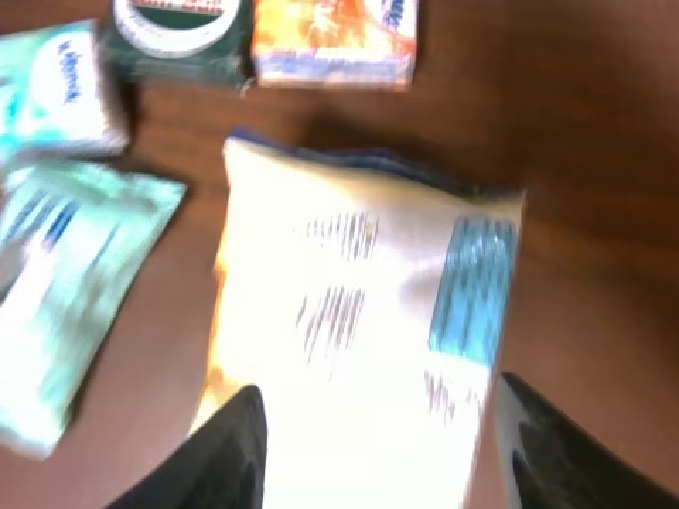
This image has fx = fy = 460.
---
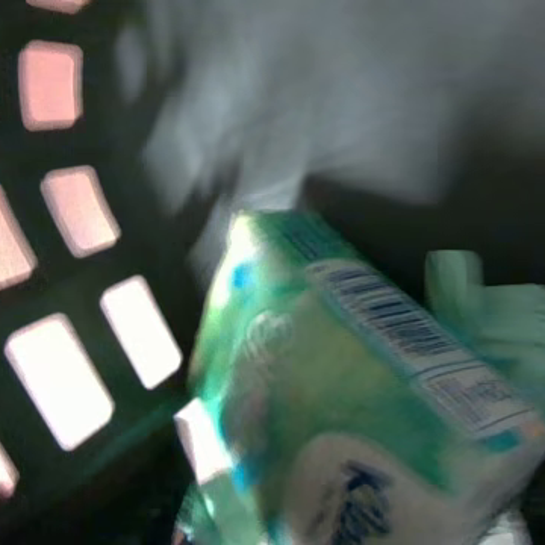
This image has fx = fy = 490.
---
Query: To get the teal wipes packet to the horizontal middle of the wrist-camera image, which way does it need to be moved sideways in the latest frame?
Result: left
